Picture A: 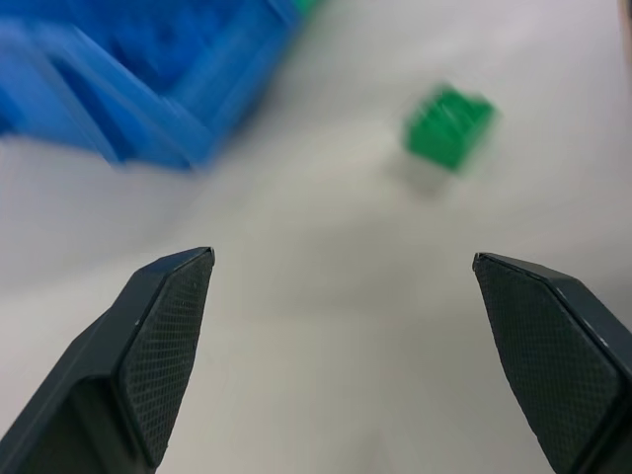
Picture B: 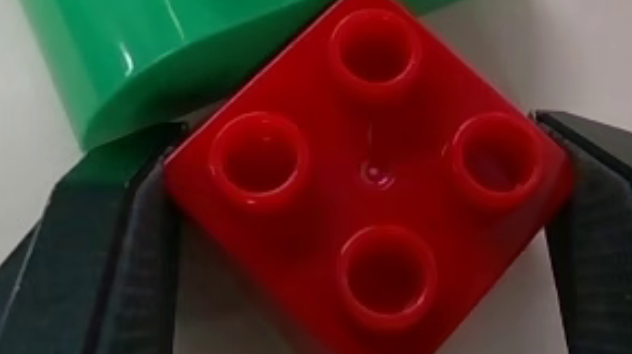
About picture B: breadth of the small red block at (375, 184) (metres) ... 0.031
